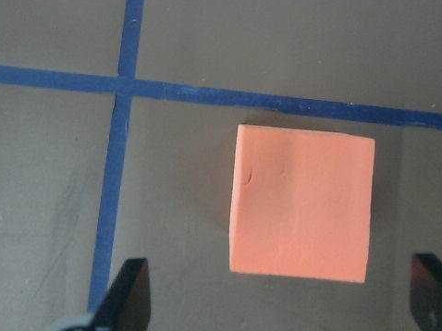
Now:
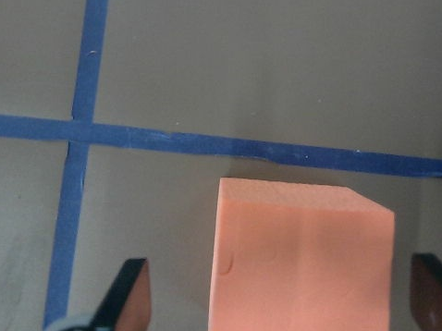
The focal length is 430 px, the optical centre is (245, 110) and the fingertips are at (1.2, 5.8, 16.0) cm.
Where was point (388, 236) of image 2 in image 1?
[369, 158]
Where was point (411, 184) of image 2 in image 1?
[394, 131]
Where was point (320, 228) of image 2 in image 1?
[316, 151]
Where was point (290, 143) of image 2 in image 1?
[295, 97]
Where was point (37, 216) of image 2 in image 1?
[90, 155]
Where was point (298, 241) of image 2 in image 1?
[300, 160]
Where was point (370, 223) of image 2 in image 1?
[355, 148]
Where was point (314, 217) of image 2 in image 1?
[313, 143]
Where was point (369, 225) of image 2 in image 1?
[354, 149]
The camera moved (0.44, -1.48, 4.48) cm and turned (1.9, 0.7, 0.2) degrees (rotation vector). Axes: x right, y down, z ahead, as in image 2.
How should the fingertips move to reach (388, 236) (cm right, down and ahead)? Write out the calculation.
Same point in image 1: (369, 158)
Lens distortion: small
Corrected for the turn = (369, 158) rotated by (-1.9, -0.7, -0.2) degrees = (364, 172)
Parallax in y = 172 − 236 = -64 px
Pixels from centre = 172 − 110 = 62 px
Depth = (focal length × move down − pixels from centre × move ahead) ÷ parallax = (430 × (-1.48) − 62 × 4.48) ÷ (-64) = (-636.4 − 277.76) ÷ (-64) = -914.16 ÷ (-64) = 14.3 cm
Right of the camera = (x − centre x) × depth ÷ focal length = (388 − 245) × 14.3 ÷ 430 = 4.8 cm
Down from the camera = (y − centre y) × depth ÷ focal length = (236 − 110) × 14.3 ÷ 430 = 4.2 cm
From the fingertips = (right, down, depth) − fingertips = (4.8, 4.2, 14.3) − (1.2, 5.8, 16.0) = (3.6, -1.6, -1.7) cm
Would closing now pinch that exact spot? maybe
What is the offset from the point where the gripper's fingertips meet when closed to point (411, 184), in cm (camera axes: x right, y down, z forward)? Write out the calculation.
Same point in image 1: (394, 131)
Lens distortion: small
Corrected for the turn = (394, 131) rotated by (-1.9, -0.7, -0.2) degrees = (389, 145)
Parallax in y = 145 − 184 = -39 px
Pixels from centre = 145 − 110 = 35 px
Depth = (focal length × move down − pixels from centre × move ahead) ÷ parallax = (430 × (-1.48) − 35 × 4.48) ÷ (-39) = (-636.4 − 156.8) ÷ (-39) = -793.2 ÷ (-39) = 20.3 cm
Right of the camera = (x − centre x) × depth ÷ focal length = (411 − 245) × 20.3 ÷ 430 = 7.8 cm
Down from the camera = (y − centre y) × depth ÷ focal length = (184 − 110) × 20.3 ÷ 430 = 3.5 cm
From the fingertips = (right, down, depth) − fingertips = (7.8, 3.5, 20.3) − (1.2, 5.8, 16.0) = (6.6, -2.3, 4.3) cm
Would closing now pinch that exact spot? no
